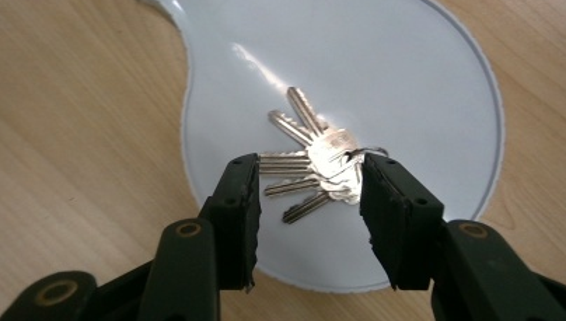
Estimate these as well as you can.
The distance from the camera to the surface at 119,55 comes out to 179 mm.
Between the surface at 336,257 and the surface at 259,67, the distance is 110 mm.
Along the camera's viewing axis, the surface at 388,208 is 81 mm out.
The 3D distance between the surface at 153,35 and the surface at 395,140 comes to 151 mm.
Measured from the camera, the farther of the surface at 395,140 and the surface at 454,278 is the surface at 395,140.
As the crow flies, the surface at 388,208 to the surface at 119,55 is 175 mm.
